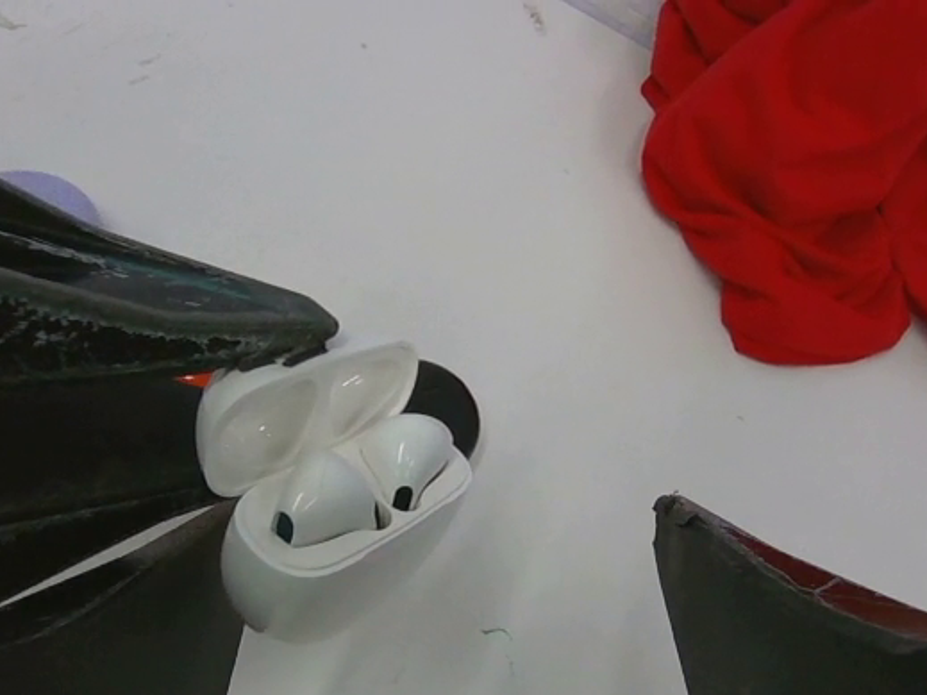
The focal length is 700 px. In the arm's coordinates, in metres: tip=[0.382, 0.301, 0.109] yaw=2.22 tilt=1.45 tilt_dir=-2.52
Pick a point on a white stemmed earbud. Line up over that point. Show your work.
White stemmed earbud: at (327, 501)
Going straight down, the gripper lands at: (384, 633)
Error right in the image: about -0.029 m
Error up in the image: about -0.018 m, after correcting for the viewing angle (in raw pixels, the point is above the landing spot)
Image right, in the arm's axes = (cos(yaw), sin(yaw)) = (cos(2.22), sin(2.22)) = (-0.605, 0.797)
Image up, in the arm's axes = (-sin(yaw), cos(yaw)) = (-0.797, -0.605)
Move = error right * image right + error up * image up = -0.029 * (-0.605, 0.797) + (-0.018) * (-0.797, -0.605) = (0.032, -0.012) m
Target = tip + move = (0.382, 0.301) + (0.032, -0.012) = (0.414, 0.289) m
Length of the move = sqrt(0.032^2 + (-0.012)^2) = 0.034 m
Lined up before moving (within 0.02 m)? 0.034 >= 0.02, so no
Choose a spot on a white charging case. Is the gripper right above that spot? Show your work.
White charging case: at (272, 415)
Going straight down, the gripper lands at: (384, 633)
Error right in the image: about -0.039 m
Error up in the image: about -0.007 m, after correcting for the viewing angle (in raw pixels, the point is above the landing spot)
Image right, in the arm's axes = (cos(yaw), sin(yaw)) = (cos(2.22), sin(2.22)) = (-0.605, 0.797)
Image up, in the arm's axes = (-sin(yaw), cos(yaw)) = (-0.797, -0.605)
Move = error right * image right + error up * image up = -0.039 * (-0.605, 0.797) + (-0.007) * (-0.797, -0.605) = (0.029, -0.027) m
Target = tip + move = (0.382, 0.301) + (0.029, -0.027) = (0.411, 0.274) m
Length of the move = sqrt(0.029^2 + (-0.027)^2) = 0.040 m
Lined up (within 0.02 m)? 0.040 >= 0.02, so no
